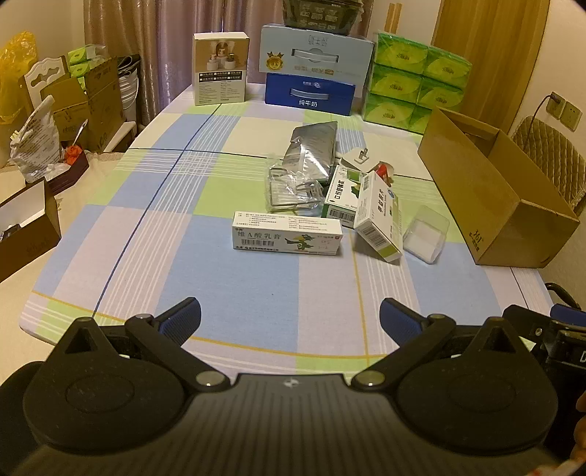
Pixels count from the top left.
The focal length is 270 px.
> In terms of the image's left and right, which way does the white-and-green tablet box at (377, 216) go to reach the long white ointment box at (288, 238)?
Left
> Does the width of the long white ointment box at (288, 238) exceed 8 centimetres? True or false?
False
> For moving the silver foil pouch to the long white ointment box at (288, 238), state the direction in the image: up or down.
Down
